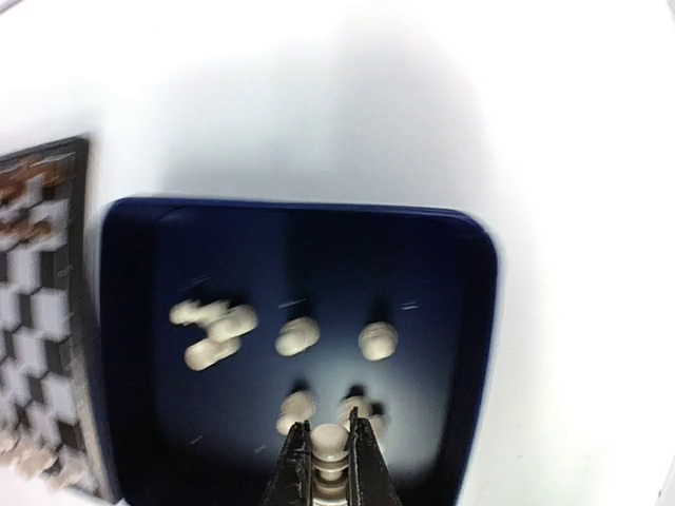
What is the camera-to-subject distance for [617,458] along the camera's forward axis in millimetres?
173

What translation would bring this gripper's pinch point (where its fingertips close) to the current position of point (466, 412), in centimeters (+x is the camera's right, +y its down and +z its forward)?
(6.1, 1.9, 5.0)

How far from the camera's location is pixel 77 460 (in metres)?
0.205

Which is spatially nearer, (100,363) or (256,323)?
(100,363)

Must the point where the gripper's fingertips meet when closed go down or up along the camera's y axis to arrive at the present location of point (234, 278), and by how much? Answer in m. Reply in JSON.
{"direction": "up", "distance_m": 0.038}

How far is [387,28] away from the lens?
0.628 ft

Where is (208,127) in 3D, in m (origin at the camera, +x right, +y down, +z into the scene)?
(-0.075, -0.078, 0.205)

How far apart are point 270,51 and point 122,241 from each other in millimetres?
143

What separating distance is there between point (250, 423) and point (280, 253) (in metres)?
0.106

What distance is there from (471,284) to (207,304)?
5.85 inches

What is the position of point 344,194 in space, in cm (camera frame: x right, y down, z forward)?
(0.8, -3.2, 19.5)

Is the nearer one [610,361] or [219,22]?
[610,361]

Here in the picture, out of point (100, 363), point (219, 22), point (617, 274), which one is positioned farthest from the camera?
point (219, 22)

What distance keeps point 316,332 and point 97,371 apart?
121 mm

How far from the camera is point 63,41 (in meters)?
0.224

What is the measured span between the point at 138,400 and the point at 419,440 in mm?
169

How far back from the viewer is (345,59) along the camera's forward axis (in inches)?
7.67

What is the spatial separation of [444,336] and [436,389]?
1.22 inches

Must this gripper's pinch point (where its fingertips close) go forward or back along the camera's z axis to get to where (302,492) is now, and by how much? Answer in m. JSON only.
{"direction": "back", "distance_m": 0.031}

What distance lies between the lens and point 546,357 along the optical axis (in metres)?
0.181

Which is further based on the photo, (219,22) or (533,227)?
(219,22)

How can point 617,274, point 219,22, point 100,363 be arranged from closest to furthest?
1. point 100,363
2. point 617,274
3. point 219,22

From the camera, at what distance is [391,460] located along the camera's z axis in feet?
0.625

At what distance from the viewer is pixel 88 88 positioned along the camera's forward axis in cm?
21.8

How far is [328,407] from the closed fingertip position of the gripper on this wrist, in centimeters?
10.8

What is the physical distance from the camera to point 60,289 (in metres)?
0.203

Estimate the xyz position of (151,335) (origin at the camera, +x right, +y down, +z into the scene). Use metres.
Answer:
(-0.111, 0.051, 0.203)
